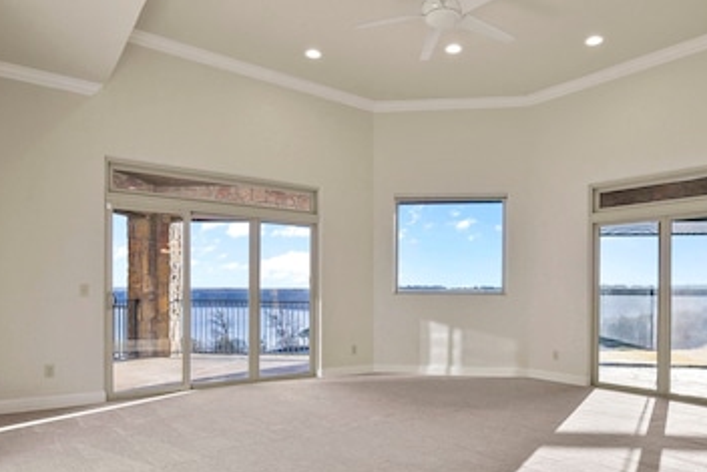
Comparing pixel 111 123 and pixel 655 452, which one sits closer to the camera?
pixel 655 452

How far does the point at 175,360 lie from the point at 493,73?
192 inches

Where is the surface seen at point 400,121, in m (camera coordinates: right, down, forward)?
(0.67, -1.51, 7.63)

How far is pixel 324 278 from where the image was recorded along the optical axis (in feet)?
23.2

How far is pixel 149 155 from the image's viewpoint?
599 centimetres

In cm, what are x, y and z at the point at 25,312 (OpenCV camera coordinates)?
(-303, 74, 524)

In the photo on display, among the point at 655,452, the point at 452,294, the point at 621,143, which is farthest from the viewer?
the point at 452,294

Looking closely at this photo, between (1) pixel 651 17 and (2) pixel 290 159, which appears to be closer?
(1) pixel 651 17

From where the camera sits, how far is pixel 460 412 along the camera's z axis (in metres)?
4.81

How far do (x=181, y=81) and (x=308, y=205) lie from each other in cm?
198

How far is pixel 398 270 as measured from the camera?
7.42 m

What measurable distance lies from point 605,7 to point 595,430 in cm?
370

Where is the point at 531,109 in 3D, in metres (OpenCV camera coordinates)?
(2.32, -1.60, 7.15)

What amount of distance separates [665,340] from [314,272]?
417 centimetres

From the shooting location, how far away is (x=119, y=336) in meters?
5.75

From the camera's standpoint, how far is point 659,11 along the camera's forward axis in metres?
5.01

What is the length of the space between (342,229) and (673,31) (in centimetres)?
422

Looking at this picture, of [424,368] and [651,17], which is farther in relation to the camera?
[424,368]

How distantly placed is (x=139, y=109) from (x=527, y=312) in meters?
5.07

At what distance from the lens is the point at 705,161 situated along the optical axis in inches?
210

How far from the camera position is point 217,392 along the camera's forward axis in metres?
5.85

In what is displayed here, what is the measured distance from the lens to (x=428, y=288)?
731 cm

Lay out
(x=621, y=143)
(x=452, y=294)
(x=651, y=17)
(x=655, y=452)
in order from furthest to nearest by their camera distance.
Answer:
(x=452, y=294)
(x=621, y=143)
(x=651, y=17)
(x=655, y=452)
